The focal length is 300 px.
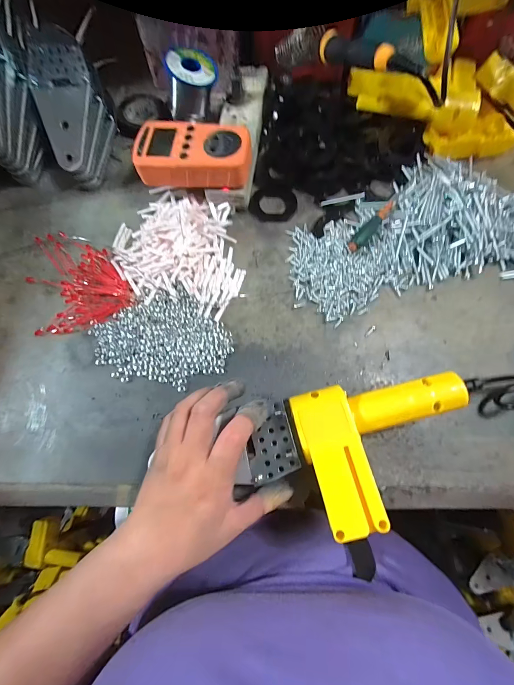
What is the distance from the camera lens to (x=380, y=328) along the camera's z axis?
1.080 feet

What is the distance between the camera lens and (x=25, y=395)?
1.020ft

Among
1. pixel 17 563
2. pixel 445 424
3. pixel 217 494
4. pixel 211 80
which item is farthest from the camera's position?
pixel 17 563

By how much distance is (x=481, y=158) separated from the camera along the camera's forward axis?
0.40 meters

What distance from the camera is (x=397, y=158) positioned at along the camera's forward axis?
14.82 inches

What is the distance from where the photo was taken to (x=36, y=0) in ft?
1.12

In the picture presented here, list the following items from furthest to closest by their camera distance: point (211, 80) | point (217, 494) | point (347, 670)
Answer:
point (211, 80)
point (217, 494)
point (347, 670)

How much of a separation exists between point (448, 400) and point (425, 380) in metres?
0.02

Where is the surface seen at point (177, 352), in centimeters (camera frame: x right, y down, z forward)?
(-8.5, 1.1, 32.0)

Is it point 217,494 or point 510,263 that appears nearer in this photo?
point 217,494

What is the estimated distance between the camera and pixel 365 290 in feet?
1.12

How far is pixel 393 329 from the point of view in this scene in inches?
12.96

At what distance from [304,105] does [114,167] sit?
10.44 inches

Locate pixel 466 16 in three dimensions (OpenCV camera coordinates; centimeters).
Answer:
(26.1, -40.7, 37.6)

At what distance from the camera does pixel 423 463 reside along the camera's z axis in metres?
0.28

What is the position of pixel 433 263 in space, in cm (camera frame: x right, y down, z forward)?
(20.4, -9.1, 34.7)

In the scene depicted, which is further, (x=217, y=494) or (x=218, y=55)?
(x=218, y=55)

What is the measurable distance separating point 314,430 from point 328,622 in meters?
0.12

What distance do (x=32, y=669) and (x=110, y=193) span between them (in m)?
0.46

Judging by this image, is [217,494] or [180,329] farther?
[180,329]

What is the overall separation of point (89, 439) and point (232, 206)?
0.999 ft

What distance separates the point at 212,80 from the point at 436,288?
0.37 m

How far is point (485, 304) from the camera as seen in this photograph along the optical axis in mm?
340
